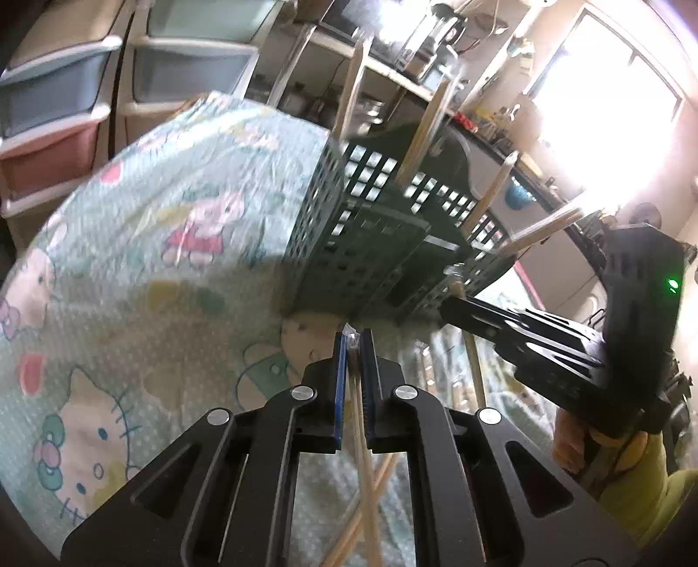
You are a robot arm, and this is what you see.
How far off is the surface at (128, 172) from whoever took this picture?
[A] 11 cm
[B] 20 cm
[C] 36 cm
[B]
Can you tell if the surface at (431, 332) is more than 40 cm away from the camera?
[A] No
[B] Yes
[A]
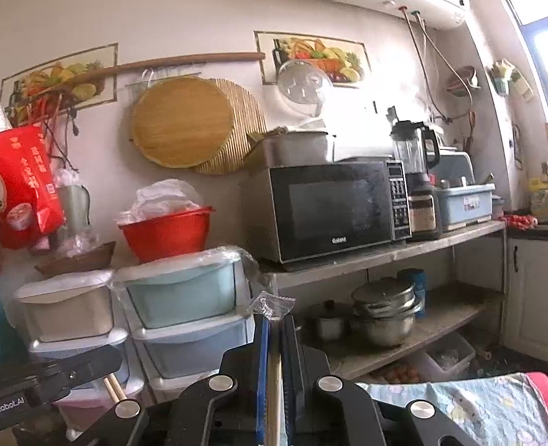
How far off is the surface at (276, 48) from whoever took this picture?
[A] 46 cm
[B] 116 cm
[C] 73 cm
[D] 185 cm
[B]
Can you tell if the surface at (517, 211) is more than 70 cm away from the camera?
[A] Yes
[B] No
[A]
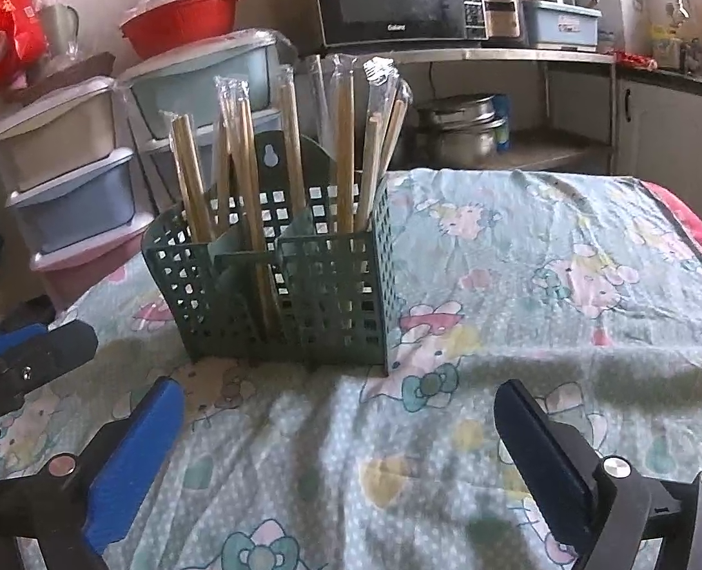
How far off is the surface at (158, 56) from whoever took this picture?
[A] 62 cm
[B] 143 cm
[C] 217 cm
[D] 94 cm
[A]
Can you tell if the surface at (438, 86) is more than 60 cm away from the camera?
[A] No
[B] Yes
[B]
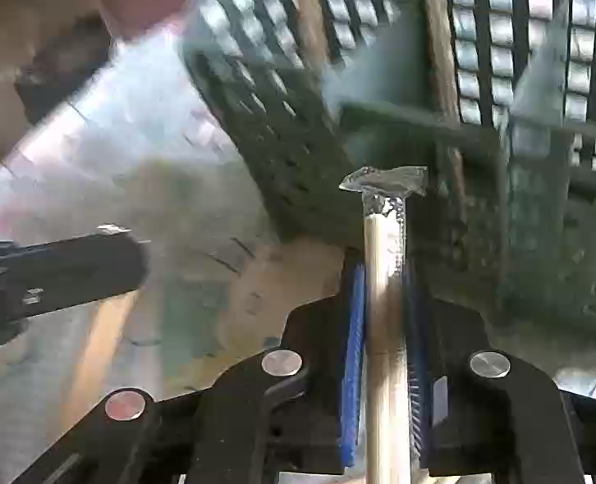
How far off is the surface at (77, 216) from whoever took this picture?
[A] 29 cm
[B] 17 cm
[A]
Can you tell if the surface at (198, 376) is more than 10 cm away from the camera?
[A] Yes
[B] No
[A]
